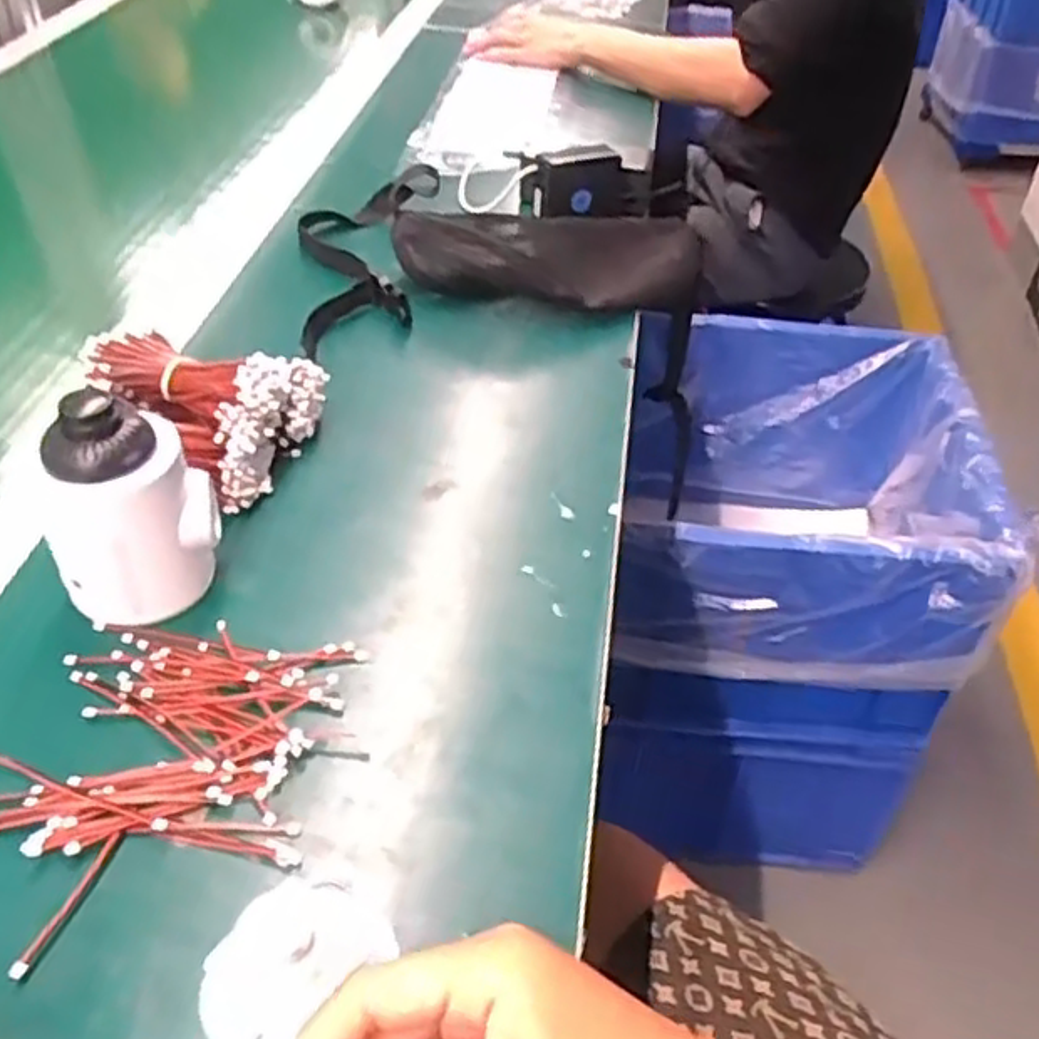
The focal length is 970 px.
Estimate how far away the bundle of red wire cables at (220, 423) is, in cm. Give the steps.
Opposite edges: (85, 380), (329, 380)
Physical span ≈ 16.0 cm
Span in the image = 329 - 85 = 244 px
Depth = focal length * physical span / span in the image = 970 * 16.0 / 244 = 63.6 cm
